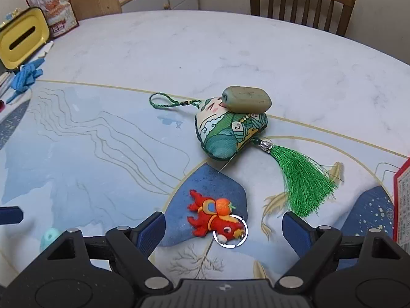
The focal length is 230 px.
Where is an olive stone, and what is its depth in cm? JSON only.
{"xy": [246, 99], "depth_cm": 20.2}
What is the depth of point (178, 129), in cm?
25.0
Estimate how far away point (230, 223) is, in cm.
18.0
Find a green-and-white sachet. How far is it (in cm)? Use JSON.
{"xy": [226, 131], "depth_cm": 19.9}
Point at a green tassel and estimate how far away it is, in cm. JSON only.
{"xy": [303, 180], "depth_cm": 21.0}
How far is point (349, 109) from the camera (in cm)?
26.5
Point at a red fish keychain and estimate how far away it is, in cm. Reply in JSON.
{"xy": [216, 220], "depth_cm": 18.1}
